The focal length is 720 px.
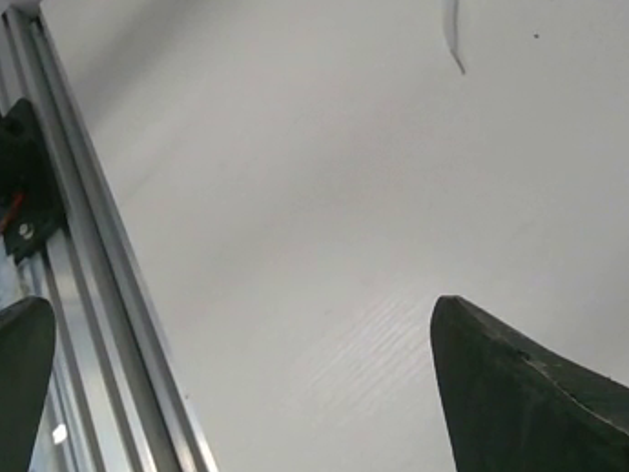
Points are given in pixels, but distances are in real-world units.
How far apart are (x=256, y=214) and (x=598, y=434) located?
1.288ft

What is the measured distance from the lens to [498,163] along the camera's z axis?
37.7 cm

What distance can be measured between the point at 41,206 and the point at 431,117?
0.367m

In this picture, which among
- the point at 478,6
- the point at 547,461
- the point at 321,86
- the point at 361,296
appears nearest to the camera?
the point at 547,461

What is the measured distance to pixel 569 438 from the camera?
88 mm

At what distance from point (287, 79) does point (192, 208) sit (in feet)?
0.372

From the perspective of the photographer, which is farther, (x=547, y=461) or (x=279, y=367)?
(x=279, y=367)

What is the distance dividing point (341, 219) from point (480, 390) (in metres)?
0.304

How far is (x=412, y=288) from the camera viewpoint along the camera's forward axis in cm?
37.8

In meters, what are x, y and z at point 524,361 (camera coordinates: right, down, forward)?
(0.031, 0.019, 0.108)

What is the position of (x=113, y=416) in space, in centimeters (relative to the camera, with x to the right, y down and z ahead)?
(-13.5, 12.2, 47.6)

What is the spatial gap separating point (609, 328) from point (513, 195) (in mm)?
82

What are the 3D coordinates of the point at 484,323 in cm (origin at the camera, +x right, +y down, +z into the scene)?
(2.9, 1.5, 12.7)

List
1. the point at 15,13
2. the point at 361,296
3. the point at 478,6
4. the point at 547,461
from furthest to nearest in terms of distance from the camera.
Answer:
the point at 15,13 → the point at 478,6 → the point at 361,296 → the point at 547,461

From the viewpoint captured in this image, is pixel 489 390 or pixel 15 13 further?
pixel 15 13

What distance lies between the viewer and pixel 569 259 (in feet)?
1.106

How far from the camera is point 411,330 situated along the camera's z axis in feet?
1.216

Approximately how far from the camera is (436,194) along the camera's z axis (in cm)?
39.2

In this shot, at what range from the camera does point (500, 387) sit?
111mm

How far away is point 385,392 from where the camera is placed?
1.200 ft

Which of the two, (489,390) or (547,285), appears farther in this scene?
(547,285)

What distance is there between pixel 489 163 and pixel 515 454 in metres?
0.290

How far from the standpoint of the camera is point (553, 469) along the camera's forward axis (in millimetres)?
93
